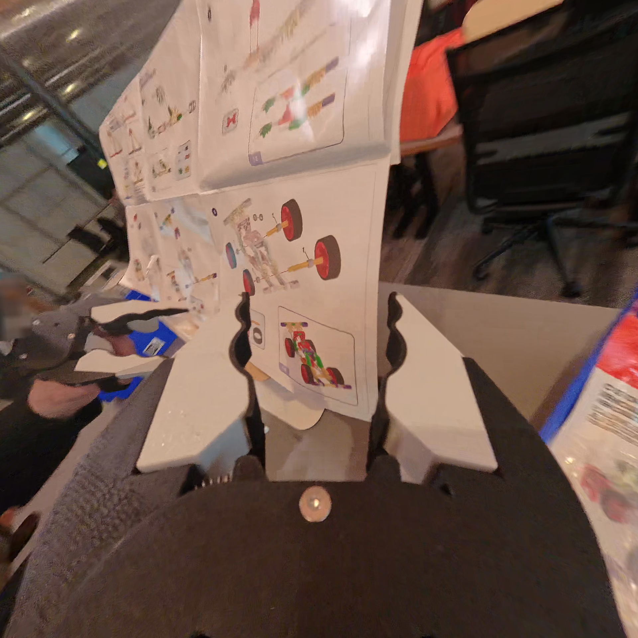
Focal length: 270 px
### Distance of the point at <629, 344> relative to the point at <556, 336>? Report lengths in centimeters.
Approx. 12.6cm

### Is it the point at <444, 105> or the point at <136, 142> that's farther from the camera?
The point at <444, 105>

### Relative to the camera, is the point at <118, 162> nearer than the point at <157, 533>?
No

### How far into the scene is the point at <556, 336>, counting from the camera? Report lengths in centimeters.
Approx. 29.0cm

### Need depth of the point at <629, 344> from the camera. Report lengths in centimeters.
Approx. 17.6cm

